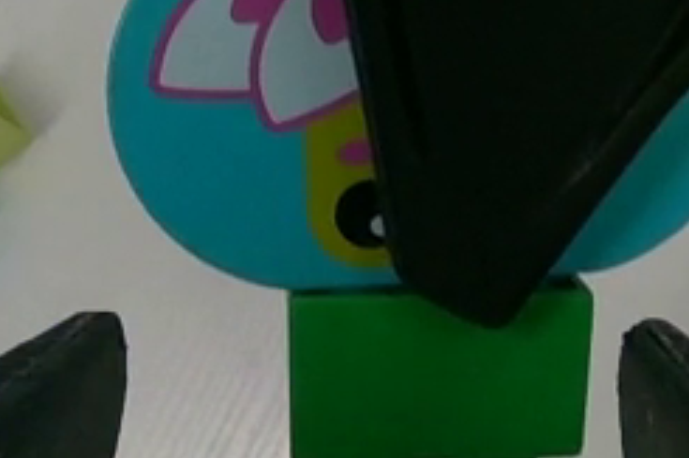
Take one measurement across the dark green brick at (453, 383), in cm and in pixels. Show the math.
Real size ≈ 3.1 cm
Endpoints: (291, 390), (586, 378)
Apparent size = √((586 - 291)² + (390 - 378)²) = 295 px
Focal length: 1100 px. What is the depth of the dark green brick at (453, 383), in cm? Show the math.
Distance = focal length · real size / apparent size = 1100 · 3.1 / 295 = 11.6 cm
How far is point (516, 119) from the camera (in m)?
0.097
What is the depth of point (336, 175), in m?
0.106
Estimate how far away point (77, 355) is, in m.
0.130
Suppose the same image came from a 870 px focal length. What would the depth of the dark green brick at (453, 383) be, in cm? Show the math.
Distance = focal length · real size / apparent size = 870 · 3.1 / 295 = 9.1 cm
